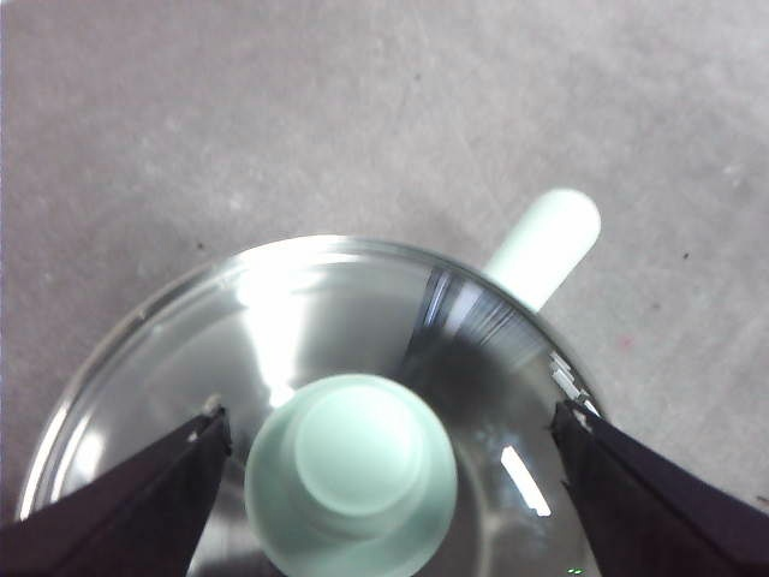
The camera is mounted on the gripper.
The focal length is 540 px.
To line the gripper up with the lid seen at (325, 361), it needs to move 3cm left.
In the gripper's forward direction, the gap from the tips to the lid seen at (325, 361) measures 7cm.
